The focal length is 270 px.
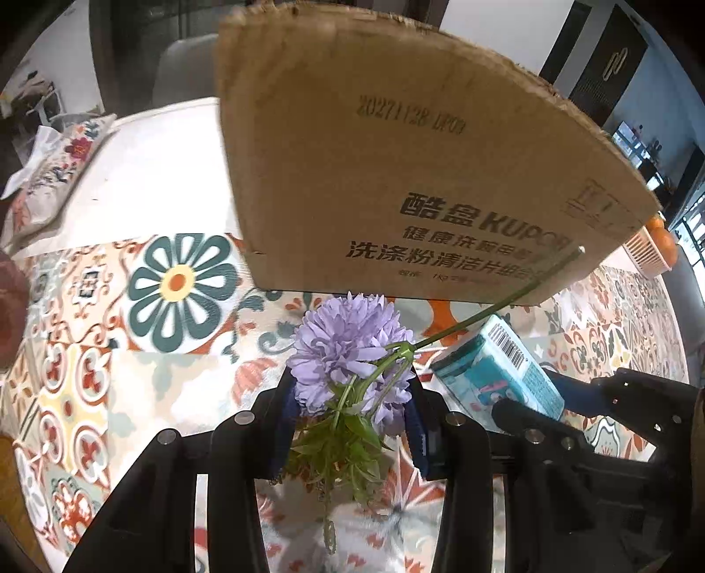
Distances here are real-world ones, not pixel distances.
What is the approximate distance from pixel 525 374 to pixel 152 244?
264 millimetres

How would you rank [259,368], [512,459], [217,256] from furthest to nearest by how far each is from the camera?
1. [217,256]
2. [259,368]
3. [512,459]

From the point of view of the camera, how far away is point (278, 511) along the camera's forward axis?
11.1 cm

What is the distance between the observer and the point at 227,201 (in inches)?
7.81

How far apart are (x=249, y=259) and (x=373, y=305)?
0.230 ft

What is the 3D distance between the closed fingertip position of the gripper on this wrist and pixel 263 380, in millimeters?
52

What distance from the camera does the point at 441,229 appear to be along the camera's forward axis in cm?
11.1

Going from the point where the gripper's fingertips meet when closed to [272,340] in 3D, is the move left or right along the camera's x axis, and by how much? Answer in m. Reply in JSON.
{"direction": "left", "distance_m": 0.046}

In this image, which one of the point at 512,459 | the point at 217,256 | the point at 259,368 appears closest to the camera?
the point at 512,459

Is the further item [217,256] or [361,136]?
[217,256]

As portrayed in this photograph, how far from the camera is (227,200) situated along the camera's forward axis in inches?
7.81

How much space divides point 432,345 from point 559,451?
11.9cm

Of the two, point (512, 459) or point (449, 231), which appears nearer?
point (512, 459)

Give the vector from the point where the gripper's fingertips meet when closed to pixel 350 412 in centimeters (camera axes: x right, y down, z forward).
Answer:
(0.1, 0.5, -3.9)

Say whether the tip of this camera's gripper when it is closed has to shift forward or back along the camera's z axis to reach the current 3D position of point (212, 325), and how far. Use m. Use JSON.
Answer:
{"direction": "forward", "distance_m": 0.022}

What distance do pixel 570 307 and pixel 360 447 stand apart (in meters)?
0.26

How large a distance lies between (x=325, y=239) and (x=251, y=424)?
8.2 cm

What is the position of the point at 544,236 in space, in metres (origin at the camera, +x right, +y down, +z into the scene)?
(0.100, -0.032, 0.110)

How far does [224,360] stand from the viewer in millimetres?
145

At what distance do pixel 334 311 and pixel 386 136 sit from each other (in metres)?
0.07

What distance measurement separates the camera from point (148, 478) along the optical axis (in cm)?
4.7

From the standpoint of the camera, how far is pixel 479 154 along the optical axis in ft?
0.24

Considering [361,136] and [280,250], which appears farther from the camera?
[280,250]

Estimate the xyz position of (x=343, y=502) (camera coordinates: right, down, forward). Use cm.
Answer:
(-0.4, 11.2, 12.0)

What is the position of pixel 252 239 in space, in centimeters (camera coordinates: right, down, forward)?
(-4.5, -2.8, 11.8)

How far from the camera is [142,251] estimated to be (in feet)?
0.54

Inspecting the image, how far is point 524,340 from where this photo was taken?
0.19 metres
